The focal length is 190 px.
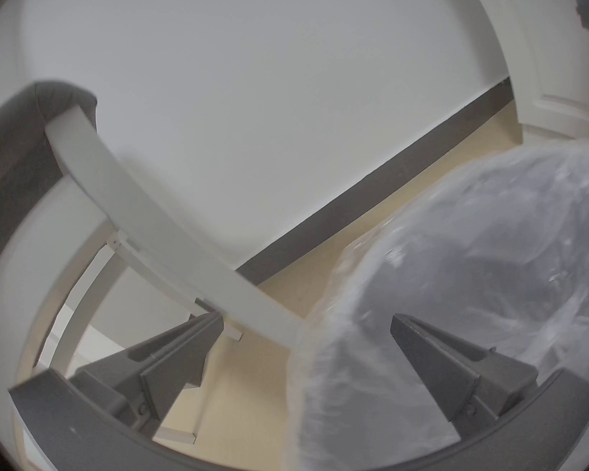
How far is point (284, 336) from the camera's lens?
0.147m

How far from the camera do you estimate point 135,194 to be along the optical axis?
3.20 inches

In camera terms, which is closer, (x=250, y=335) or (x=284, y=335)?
(x=284, y=335)

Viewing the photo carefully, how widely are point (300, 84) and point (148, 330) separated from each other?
733 millimetres

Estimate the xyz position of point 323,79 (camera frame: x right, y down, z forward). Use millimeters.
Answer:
(61, -345, 327)

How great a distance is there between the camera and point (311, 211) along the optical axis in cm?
49.7

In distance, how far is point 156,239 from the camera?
90 mm

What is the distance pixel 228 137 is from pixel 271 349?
497mm

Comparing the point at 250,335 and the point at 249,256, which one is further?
the point at 249,256

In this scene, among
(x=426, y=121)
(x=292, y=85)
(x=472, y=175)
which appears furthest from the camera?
(x=426, y=121)

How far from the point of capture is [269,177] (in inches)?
17.30

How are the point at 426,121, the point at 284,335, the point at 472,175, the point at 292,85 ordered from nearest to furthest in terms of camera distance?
the point at 472,175 < the point at 284,335 < the point at 292,85 < the point at 426,121

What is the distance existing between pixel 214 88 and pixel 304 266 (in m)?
0.500

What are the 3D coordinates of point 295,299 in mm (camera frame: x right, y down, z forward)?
(2, 162, 456)

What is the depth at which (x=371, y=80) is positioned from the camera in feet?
1.079

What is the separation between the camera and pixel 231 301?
11.9 centimetres

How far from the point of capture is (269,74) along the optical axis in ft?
1.033

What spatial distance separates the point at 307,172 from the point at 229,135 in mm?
205

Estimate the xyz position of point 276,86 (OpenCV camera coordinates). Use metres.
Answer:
(-0.044, -0.321, 0.331)

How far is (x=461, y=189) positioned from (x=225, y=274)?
0.158m

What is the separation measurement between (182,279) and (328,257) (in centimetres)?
41.5

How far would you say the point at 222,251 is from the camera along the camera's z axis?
53.7 centimetres

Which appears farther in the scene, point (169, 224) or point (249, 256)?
point (249, 256)
